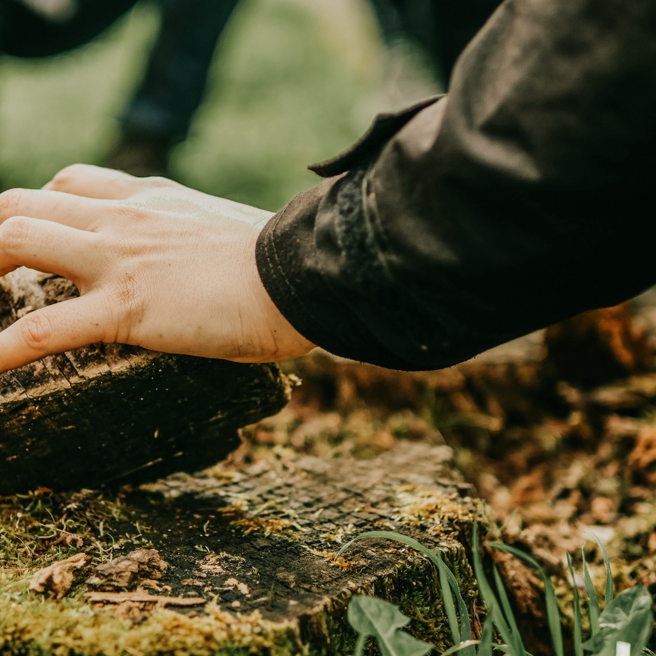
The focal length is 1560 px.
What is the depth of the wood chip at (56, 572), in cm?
50.3
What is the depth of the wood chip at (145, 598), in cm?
49.9
